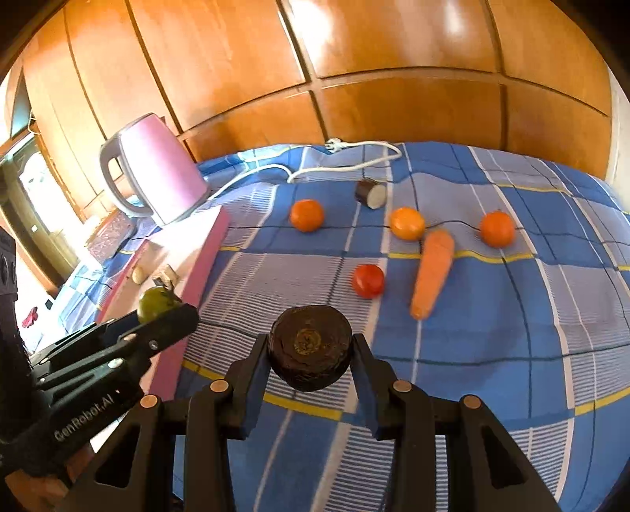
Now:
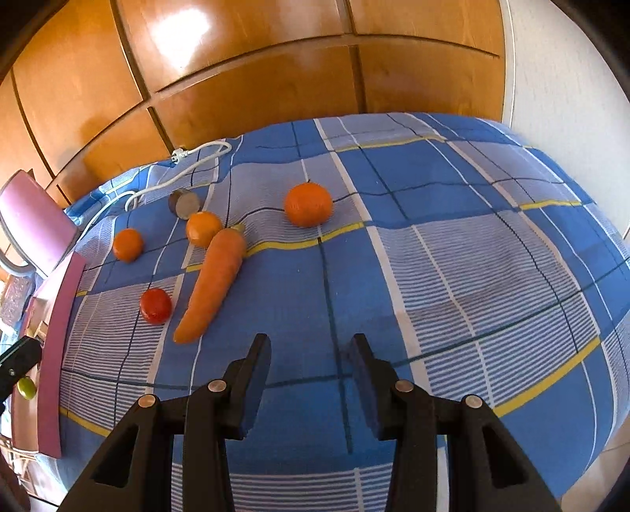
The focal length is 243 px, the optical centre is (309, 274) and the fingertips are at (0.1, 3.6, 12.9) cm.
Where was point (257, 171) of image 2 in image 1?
[436, 184]
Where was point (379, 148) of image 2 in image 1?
[528, 191]
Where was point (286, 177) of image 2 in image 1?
[463, 197]
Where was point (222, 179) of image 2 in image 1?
[399, 181]
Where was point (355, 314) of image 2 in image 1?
[537, 320]
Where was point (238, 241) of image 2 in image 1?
[452, 244]
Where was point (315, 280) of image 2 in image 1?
[509, 290]
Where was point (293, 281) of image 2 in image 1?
[493, 287]
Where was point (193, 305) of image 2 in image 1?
[425, 288]
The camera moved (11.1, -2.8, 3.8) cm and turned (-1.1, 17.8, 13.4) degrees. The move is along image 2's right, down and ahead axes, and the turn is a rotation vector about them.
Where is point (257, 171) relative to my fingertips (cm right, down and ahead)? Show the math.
In image 1: (436, 184)
Lens distortion: too large to triangulate
Depth by eye ≈ 27.7 cm
Right of the camera ≈ -6.5 cm
Down from the camera ≈ -12.8 cm
Offset = (right, down, depth) - fingertips = (-6.5, -12.8, 27.7) - (0.1, 3.6, 12.9) = (-6.6, -16.4, 14.8) cm
Would closing now pinch that exact spot? no
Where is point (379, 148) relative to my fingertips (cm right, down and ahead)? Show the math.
In image 1: (528, 191)
Lens distortion: too large to triangulate
Depth by eye ≈ 27.2 cm
Right of the camera ≈ 8.9 cm
Down from the camera ≈ -16.2 cm
Offset = (right, down, depth) - fingertips = (8.9, -16.2, 27.2) - (0.1, 3.6, 12.9) = (8.8, -19.8, 14.3) cm
Would closing now pinch that exact spot? no
